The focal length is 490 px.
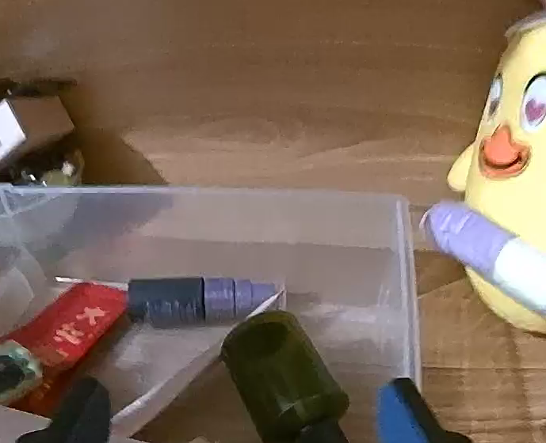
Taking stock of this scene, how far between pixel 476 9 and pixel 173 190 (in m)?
0.228

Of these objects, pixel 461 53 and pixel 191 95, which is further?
pixel 191 95

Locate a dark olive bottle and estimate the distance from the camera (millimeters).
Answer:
[289,378], 196 millimeters

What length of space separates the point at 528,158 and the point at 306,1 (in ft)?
0.589

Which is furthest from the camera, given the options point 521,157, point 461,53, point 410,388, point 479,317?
point 461,53

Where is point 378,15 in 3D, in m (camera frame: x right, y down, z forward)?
(0.071, -0.138, 0.302)

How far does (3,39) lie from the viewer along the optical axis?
345 mm

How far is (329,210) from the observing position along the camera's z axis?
0.257 metres

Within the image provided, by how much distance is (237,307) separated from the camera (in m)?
0.271

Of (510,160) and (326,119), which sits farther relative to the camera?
(326,119)

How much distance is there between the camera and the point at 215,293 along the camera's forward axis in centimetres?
26.9

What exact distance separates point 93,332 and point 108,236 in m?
0.062

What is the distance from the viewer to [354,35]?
0.312m

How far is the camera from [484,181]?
237 millimetres

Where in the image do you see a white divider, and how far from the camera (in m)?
[202, 366], 0.250 m

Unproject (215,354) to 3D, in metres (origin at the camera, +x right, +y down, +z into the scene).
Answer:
(-0.031, 0.072, 0.257)

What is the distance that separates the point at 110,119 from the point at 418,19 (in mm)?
244

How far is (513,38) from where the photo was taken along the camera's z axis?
230mm

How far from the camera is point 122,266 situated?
1.002 ft
